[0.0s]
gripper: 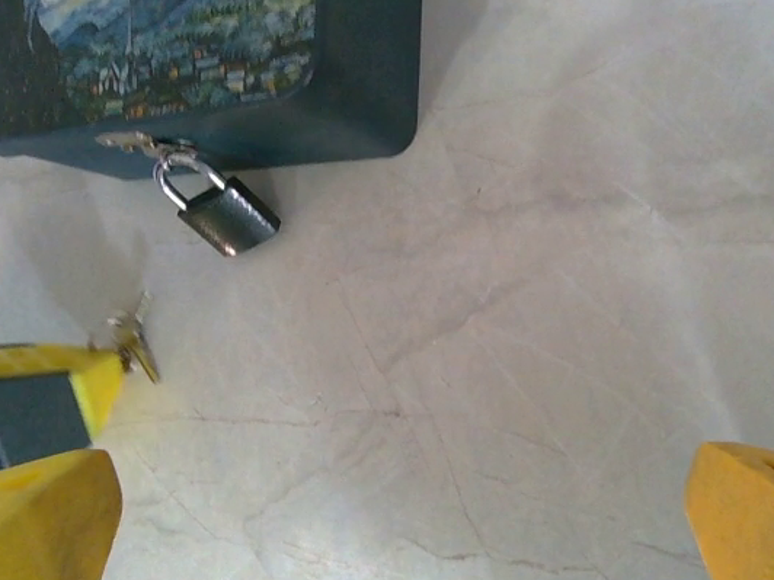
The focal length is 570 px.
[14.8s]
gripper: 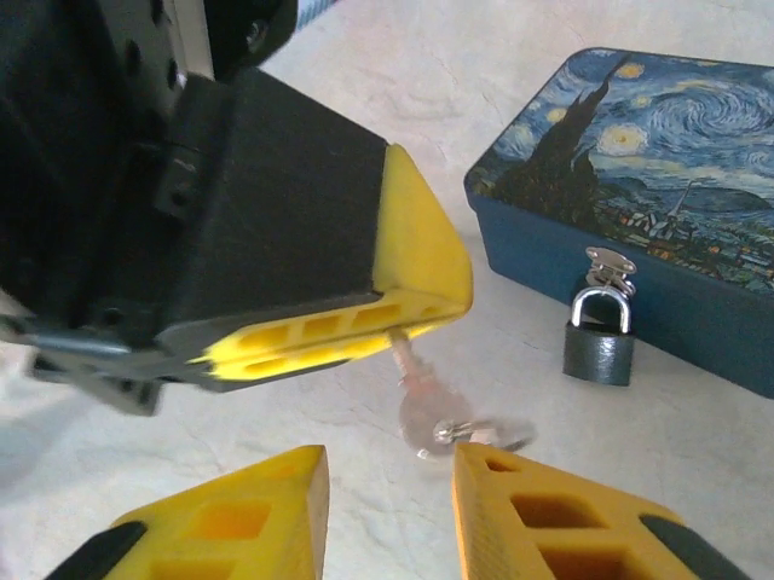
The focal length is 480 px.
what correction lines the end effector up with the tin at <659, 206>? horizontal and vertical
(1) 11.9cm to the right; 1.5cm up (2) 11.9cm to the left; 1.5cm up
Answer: 1
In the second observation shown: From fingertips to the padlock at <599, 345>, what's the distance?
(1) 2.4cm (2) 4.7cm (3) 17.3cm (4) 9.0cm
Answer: 3
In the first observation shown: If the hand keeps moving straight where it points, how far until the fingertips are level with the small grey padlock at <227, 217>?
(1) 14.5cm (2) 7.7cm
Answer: 1
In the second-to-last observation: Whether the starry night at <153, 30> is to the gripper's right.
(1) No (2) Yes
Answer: 1
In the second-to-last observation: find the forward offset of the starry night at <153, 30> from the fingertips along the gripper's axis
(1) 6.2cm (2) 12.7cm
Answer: 2
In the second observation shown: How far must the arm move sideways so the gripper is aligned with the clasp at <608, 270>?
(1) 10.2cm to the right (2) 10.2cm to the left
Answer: 1
